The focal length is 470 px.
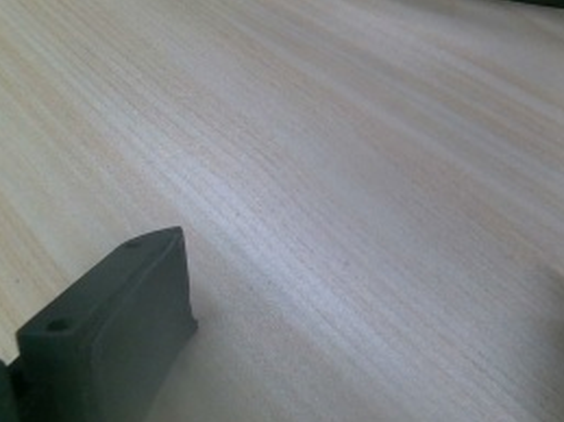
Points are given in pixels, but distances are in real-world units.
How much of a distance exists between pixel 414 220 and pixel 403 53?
56 millimetres

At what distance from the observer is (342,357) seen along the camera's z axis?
9.6 centimetres

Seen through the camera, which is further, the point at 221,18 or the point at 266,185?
the point at 221,18

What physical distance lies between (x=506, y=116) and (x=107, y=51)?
118mm

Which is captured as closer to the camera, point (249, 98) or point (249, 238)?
point (249, 238)

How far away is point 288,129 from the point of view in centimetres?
12.8

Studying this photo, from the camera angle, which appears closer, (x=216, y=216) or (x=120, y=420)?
(x=120, y=420)

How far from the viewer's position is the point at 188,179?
123 millimetres

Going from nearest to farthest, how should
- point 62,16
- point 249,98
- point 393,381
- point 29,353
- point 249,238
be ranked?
point 29,353
point 393,381
point 249,238
point 249,98
point 62,16

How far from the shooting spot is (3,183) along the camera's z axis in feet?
0.42

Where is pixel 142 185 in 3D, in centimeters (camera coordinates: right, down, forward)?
(-3.4, -0.6, 12.4)

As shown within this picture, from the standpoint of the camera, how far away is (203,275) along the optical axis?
0.359 feet

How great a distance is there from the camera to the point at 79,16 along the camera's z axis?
0.525ft

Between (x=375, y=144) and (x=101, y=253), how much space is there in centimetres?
7.2

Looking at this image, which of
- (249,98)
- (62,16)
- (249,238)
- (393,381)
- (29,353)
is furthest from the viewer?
(62,16)

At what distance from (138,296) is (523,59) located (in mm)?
123

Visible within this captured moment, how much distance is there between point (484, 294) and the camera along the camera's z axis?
0.324ft

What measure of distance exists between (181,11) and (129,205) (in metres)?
0.07

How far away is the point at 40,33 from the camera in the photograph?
0.516ft

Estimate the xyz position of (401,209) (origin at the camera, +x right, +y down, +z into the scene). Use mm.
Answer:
(29, 0, 112)

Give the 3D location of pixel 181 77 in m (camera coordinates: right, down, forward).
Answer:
(-0.028, -0.038, 0.141)

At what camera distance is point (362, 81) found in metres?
0.13

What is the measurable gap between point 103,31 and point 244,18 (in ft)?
0.14
